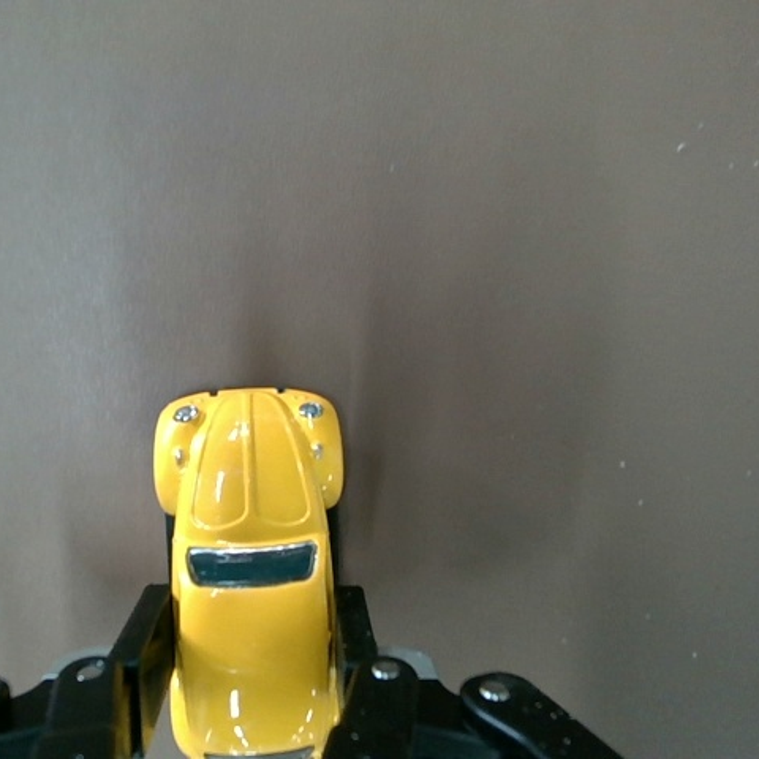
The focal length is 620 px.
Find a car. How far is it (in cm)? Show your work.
Pixel: (249, 570)
Endpoints: (171, 573), (332, 573)
Size in the image = 332 - 171 = 161 px
True size ≈ 3.7 cm
Distance = focal length · true size / size in the image = 620 · 3.7 / 161 = 14.2 cm
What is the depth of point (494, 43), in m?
0.163
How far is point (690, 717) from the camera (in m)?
0.186
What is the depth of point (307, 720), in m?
0.139
